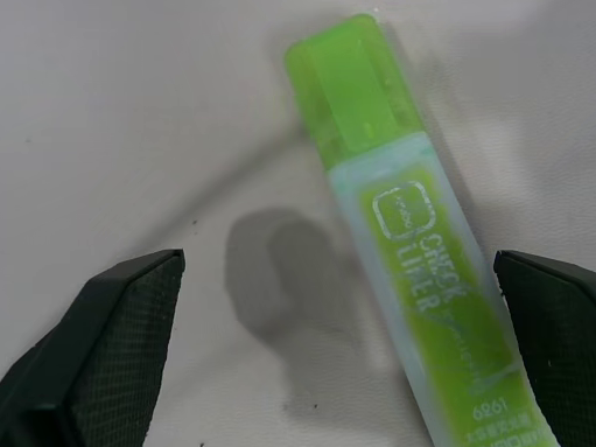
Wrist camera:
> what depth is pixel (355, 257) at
Pixel (355, 257) sits about 11.1 cm away.
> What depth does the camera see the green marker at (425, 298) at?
9.5 cm, roughly.
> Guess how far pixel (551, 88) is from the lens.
10.8 cm.
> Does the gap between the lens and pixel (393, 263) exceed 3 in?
yep
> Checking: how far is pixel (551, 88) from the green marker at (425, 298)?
Looks like 6.1 cm.
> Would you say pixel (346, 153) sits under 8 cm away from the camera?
nope
